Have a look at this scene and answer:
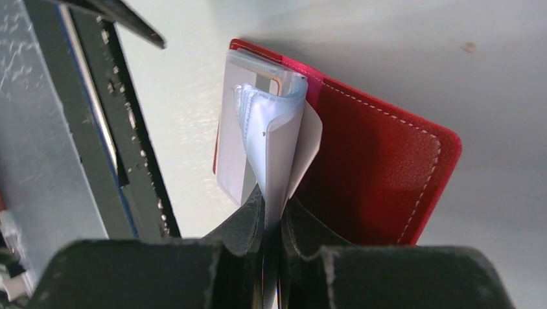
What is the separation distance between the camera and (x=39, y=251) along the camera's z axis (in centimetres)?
49.5

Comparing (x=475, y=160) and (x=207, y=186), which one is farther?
(x=207, y=186)

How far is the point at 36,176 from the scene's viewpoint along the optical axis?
0.412 metres

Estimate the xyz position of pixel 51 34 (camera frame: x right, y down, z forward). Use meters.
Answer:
(-0.233, -0.126, 0.292)

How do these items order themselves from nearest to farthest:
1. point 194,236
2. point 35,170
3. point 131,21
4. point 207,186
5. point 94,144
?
1. point 131,21
2. point 207,186
3. point 194,236
4. point 94,144
5. point 35,170

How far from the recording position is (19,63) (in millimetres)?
345

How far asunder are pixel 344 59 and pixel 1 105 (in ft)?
1.654

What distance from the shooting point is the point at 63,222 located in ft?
1.329

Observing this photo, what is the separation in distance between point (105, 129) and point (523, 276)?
350 mm

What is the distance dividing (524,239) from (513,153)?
44mm

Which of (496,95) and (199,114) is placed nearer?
(496,95)

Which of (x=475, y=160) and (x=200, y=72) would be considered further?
(x=200, y=72)

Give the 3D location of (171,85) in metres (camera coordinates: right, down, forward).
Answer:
(-0.084, -0.057, 0.231)

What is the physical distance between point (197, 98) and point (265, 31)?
78 millimetres

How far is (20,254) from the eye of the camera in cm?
55.4

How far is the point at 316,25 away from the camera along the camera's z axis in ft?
0.522

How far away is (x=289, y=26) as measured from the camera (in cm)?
16.7

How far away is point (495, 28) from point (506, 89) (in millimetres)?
27

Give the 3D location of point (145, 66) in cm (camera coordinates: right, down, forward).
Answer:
(-11.0, -7.6, 24.0)

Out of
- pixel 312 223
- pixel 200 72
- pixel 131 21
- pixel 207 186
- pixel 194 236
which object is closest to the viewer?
pixel 312 223

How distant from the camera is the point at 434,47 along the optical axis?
134 millimetres

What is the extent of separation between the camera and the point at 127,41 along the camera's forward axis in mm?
244

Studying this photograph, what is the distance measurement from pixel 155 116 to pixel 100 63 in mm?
84
